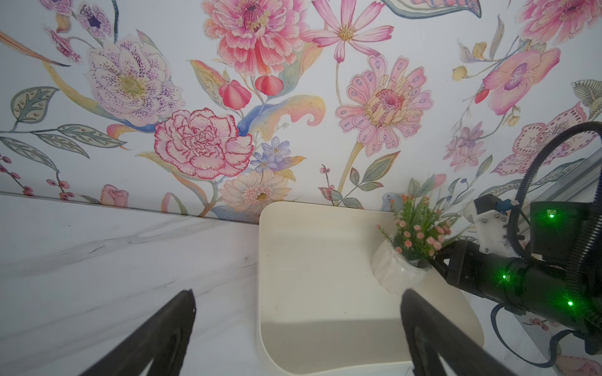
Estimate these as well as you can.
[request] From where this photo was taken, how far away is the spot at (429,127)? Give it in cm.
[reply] I'd estimate 36.2 cm.
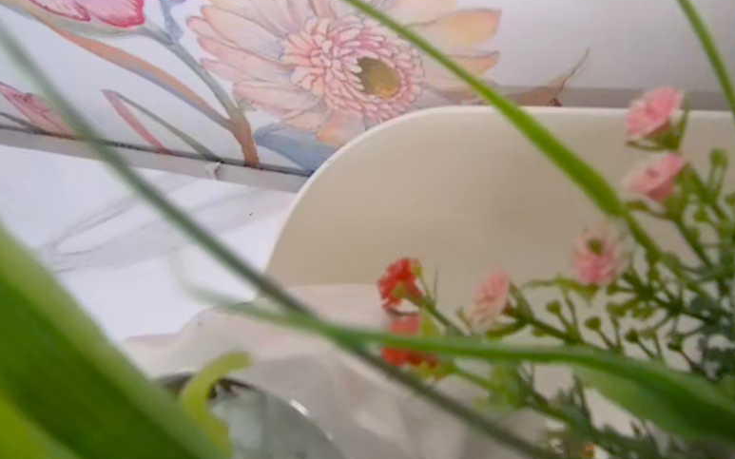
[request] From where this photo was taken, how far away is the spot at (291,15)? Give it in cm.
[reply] I'd estimate 23.3 cm.
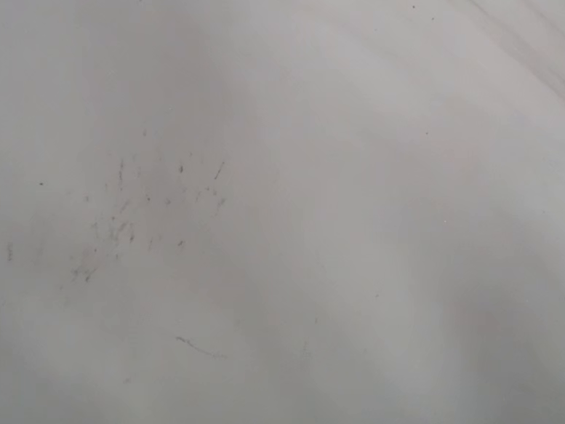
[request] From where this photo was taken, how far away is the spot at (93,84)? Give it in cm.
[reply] I'd estimate 16.8 cm.
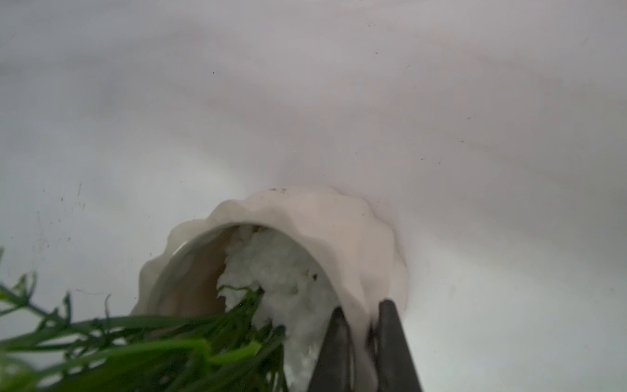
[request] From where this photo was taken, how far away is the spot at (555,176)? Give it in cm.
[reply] I'd estimate 13.3 cm.
